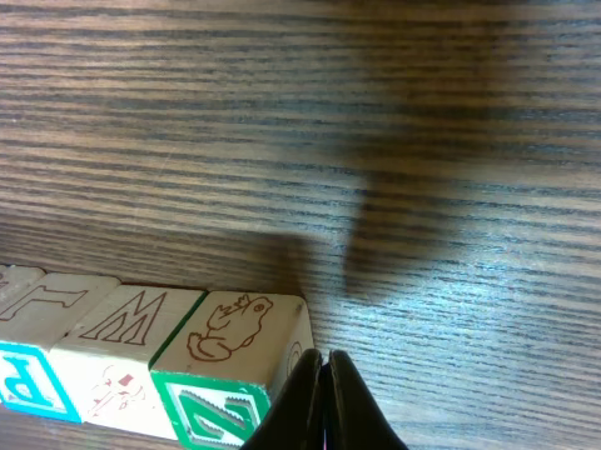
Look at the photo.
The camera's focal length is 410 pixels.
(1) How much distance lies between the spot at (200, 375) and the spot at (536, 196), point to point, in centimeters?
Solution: About 8.2 cm apart.
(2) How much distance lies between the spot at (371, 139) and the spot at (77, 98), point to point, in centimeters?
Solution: About 7.3 cm apart.
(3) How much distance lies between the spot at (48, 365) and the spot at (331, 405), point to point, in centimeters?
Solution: About 7.9 cm apart.
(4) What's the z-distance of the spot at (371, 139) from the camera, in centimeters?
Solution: 8.5 cm or so.
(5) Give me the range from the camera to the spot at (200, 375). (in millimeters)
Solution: 92 mm or so.
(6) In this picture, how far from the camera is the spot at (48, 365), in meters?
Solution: Close to 0.108 m.
